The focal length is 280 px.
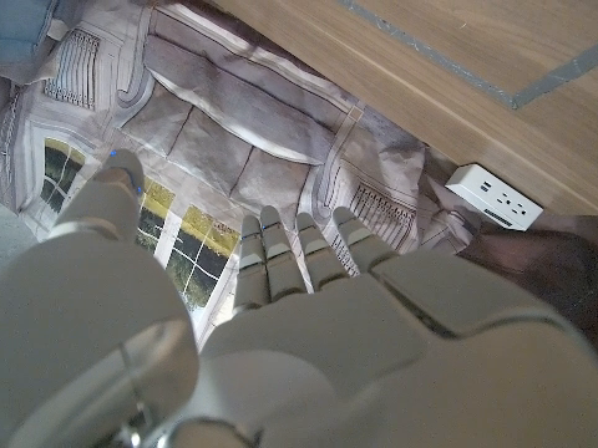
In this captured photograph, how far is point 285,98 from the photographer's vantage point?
69.8 centimetres

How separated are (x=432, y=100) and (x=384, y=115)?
6.86 inches

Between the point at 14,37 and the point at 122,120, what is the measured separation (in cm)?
40.3

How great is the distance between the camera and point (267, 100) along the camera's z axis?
2.298 ft

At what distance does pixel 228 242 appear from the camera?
0.676m

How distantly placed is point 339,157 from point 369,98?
0.405 ft

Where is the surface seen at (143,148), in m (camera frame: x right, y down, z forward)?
(-0.415, -0.185, 0.692)

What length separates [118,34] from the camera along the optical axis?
664 mm

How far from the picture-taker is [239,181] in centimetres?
72.0

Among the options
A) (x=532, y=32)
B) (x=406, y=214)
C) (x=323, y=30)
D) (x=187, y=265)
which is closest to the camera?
(x=532, y=32)

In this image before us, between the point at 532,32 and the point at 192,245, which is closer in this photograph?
the point at 532,32

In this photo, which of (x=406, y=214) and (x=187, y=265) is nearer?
(x=406, y=214)

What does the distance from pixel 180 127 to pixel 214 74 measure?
0.162m

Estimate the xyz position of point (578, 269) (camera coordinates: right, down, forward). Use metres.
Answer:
(0.527, 0.081, 0.608)

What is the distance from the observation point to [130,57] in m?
0.685

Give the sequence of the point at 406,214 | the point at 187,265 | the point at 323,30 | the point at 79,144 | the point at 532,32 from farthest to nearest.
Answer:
the point at 79,144 > the point at 187,265 > the point at 406,214 > the point at 323,30 > the point at 532,32

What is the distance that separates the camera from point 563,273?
2.015 ft

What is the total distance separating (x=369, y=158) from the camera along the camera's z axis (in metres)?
0.664

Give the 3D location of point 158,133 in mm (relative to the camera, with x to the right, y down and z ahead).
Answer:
(-372, -219, 693)

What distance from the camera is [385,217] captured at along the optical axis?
2.090 ft

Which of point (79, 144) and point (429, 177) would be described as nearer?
point (429, 177)

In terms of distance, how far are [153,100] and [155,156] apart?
0.166 m

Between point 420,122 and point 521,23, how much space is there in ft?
0.972
